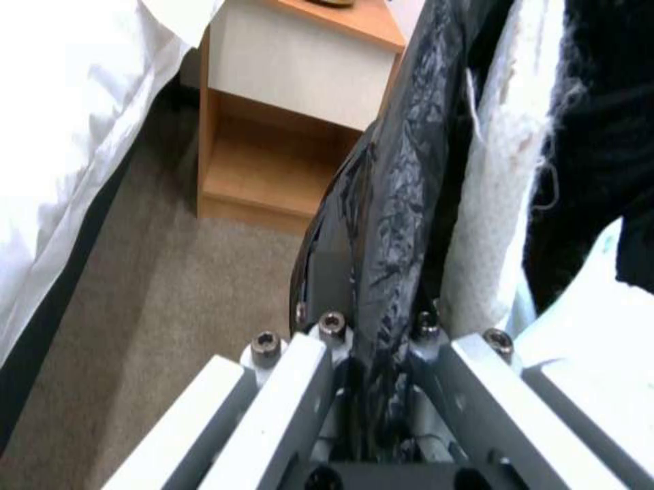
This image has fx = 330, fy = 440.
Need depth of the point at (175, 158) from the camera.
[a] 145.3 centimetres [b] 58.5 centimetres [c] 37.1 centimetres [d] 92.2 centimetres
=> d
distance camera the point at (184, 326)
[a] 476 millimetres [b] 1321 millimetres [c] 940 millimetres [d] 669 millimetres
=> d
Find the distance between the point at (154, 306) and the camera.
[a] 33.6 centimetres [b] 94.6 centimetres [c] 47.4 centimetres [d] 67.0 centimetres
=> d
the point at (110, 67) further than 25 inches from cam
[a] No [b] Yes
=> a
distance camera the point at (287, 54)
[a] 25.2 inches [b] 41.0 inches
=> a
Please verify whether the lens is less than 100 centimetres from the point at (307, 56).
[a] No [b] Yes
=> b
